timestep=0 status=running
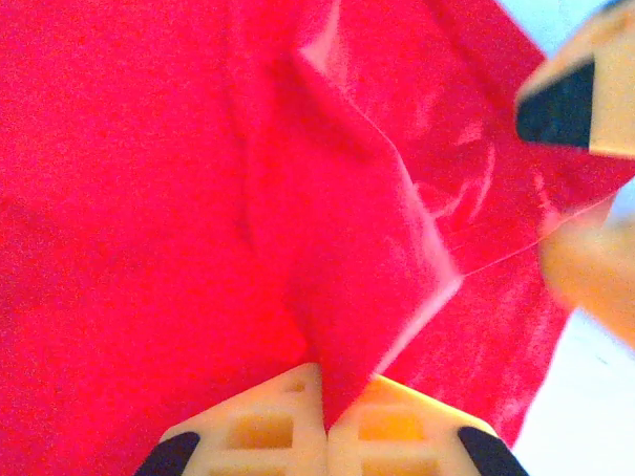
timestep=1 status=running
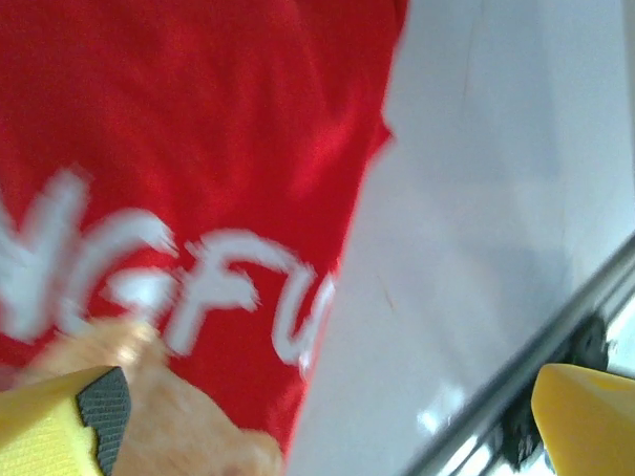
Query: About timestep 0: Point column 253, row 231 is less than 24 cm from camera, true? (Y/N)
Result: Y
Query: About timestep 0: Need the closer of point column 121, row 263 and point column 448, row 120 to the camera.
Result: point column 121, row 263
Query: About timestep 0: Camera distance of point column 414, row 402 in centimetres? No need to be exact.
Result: around 7 cm
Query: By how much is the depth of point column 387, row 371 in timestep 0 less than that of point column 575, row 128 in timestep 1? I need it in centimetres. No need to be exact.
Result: 23 cm
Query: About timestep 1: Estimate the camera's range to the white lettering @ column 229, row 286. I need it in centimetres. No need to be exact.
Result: around 20 cm
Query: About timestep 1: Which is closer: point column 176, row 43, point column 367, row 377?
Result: point column 176, row 43
